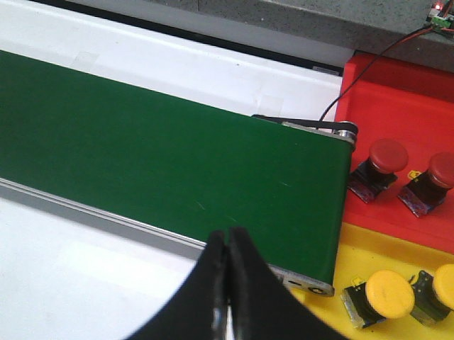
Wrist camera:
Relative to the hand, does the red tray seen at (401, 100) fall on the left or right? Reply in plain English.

The red tray seen at (401, 100) is positioned to the gripper's right.

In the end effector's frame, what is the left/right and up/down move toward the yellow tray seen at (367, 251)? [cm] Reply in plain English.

The alignment correction needed for the yellow tray seen at (367, 251) in the tool frame is 14.6 centimeters right and 14.9 centimeters down.

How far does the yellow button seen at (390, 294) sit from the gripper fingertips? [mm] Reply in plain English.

Measured from the fingertips, the yellow button seen at (390, 294) is 221 millimeters away.

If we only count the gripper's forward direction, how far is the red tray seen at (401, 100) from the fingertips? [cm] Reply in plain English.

Looking down the gripper's axis, the fingertips are behind the red tray seen at (401, 100) by 38.2 centimeters.

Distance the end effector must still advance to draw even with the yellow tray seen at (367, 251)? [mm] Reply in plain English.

The fingertips would draw even with the yellow tray seen at (367, 251) after a forward move of 218 millimeters.

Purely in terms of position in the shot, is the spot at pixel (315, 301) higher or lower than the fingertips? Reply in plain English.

The spot at pixel (315, 301) is lower in the shot.

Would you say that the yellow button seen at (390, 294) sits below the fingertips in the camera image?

Yes.

